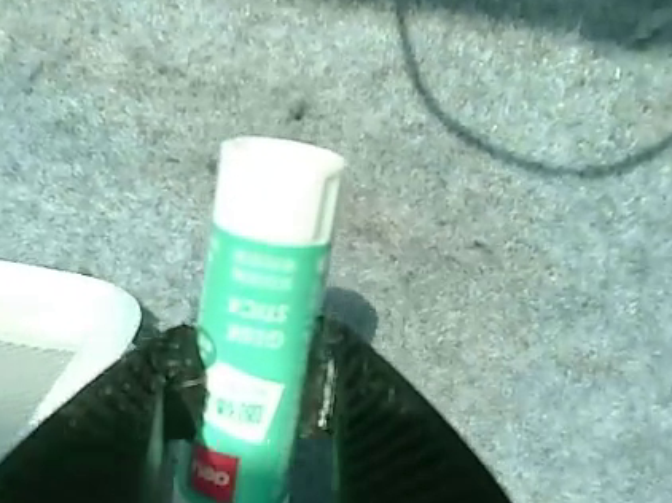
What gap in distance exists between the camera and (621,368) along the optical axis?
8.00 inches

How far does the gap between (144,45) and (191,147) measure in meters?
0.032

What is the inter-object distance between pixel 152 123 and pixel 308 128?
0.044 metres

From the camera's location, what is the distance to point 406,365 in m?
0.203

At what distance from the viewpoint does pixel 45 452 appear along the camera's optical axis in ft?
0.301

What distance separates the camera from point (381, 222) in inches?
7.89

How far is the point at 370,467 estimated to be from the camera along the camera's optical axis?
0.312 ft

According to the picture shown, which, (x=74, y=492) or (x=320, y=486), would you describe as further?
(x=320, y=486)

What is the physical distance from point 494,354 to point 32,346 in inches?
5.08

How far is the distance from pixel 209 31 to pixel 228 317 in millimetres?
109

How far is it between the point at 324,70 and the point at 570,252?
84mm

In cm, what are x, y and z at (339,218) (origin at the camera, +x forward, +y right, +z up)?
(20.0, 0.1, 0.9)

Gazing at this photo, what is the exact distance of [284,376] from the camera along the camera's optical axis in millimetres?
121

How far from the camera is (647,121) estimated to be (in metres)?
0.200

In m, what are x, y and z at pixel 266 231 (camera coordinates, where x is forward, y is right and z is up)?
(0.115, -0.011, 0.003)

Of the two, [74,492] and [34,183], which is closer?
[74,492]

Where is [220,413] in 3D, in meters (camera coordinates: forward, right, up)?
(0.122, -0.020, -0.027)

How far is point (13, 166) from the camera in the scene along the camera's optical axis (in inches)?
7.83

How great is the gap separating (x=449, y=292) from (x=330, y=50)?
7.5 cm

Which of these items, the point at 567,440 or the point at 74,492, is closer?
the point at 74,492

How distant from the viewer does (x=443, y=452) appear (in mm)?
98
